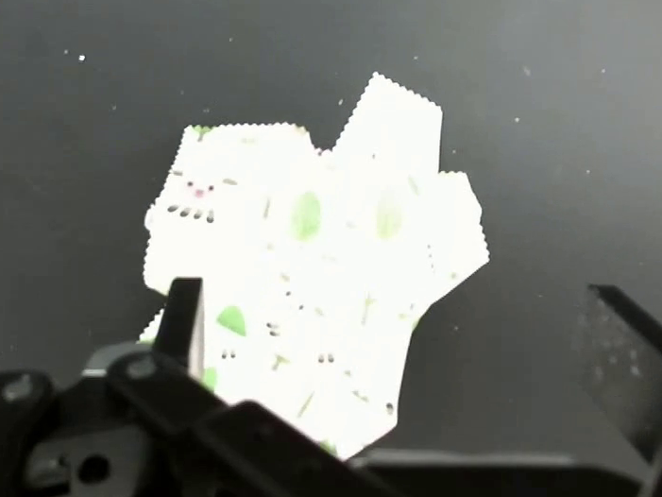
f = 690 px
Depth of the point at (441, 453) from the viewer (centimeters)? Answer: Approx. 31.3 cm
Pick the farther one: the point at (69, 357) or the point at (609, 373). Answer: The point at (69, 357)
Straight-line distance, the point at (547, 225) to the point at (609, 373) (centimeters)? Answer: Approx. 14.7 cm
